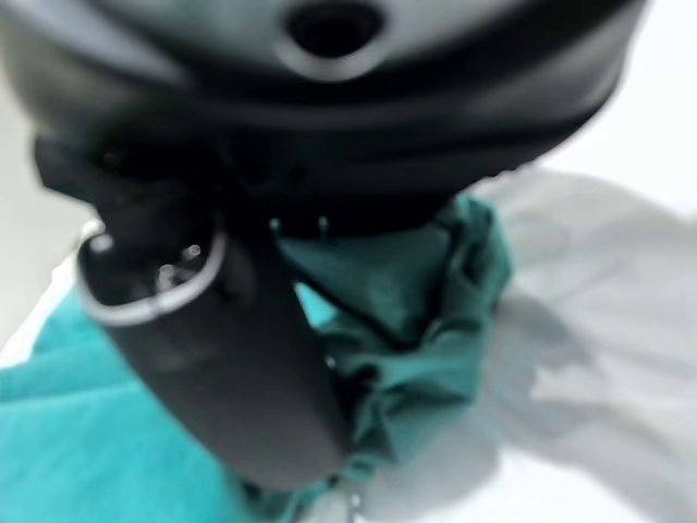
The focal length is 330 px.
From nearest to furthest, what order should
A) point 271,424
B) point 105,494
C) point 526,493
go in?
point 271,424
point 526,493
point 105,494

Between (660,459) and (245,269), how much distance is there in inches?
5.34

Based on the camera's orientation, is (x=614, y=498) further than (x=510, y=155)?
Yes

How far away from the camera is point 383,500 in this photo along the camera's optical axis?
11.9cm

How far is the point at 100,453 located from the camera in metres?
0.16

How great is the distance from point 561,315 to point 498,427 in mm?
51

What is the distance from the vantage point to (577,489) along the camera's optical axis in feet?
0.34

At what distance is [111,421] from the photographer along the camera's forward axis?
0.16m

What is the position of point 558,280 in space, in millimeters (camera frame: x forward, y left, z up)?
(137, -88, -3)

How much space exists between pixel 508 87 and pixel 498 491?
12.0 centimetres

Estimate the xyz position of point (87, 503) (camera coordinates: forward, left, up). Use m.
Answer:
(0.148, 0.119, -0.106)

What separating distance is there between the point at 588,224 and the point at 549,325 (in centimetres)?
4.8

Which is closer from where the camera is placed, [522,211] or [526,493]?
[526,493]

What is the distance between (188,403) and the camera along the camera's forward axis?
0.07 m

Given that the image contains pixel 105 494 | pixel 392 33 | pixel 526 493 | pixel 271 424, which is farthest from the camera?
pixel 105 494

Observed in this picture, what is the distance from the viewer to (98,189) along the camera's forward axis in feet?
0.19

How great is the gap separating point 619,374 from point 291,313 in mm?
120

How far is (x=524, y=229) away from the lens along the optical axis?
0.15 metres

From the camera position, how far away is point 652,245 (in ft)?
0.42

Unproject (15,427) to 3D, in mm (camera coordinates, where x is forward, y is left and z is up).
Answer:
(173, 178, -83)

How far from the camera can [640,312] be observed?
0.397 feet

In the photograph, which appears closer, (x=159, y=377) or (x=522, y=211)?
(x=159, y=377)
